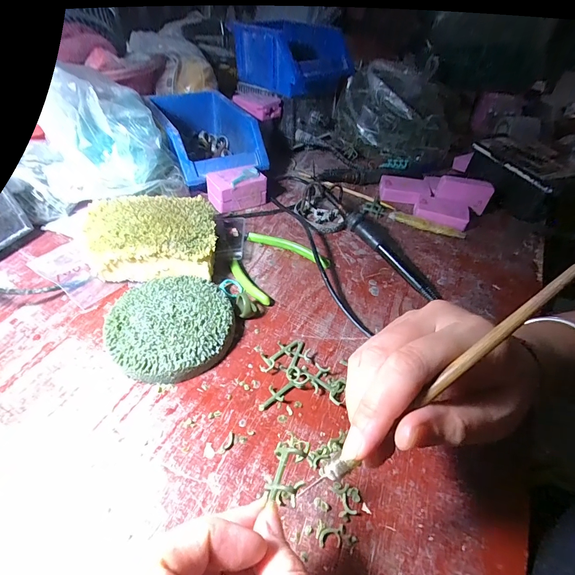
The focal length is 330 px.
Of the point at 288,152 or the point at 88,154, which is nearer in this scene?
the point at 88,154

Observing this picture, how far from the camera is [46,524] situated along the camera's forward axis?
0.196 m

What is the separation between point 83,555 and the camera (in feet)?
0.613

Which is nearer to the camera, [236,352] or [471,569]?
[471,569]

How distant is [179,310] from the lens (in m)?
0.283

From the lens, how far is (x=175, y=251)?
31.0 centimetres

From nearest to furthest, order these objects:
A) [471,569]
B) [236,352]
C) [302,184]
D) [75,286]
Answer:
[471,569]
[236,352]
[75,286]
[302,184]

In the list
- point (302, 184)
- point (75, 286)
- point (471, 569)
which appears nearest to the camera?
point (471, 569)

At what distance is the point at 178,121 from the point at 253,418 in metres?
0.462

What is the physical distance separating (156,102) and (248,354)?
1.370 feet

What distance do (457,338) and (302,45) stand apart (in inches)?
24.36

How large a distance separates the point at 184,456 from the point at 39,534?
0.086 meters

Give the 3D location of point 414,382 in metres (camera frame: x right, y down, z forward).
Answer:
(0.055, 0.041, 0.143)

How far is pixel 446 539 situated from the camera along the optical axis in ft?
0.672

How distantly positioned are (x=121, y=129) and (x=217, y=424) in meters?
0.320

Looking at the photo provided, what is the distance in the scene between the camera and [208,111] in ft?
1.811

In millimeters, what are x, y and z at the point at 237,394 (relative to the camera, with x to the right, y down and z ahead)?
(-39, 84, 260)

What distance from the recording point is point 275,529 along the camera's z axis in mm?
147

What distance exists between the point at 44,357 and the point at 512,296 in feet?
1.498

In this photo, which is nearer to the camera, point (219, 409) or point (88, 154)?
point (219, 409)

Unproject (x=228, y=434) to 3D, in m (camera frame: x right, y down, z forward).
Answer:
(-0.043, 0.106, 0.237)

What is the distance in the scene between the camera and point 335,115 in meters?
0.555

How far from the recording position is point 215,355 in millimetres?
272
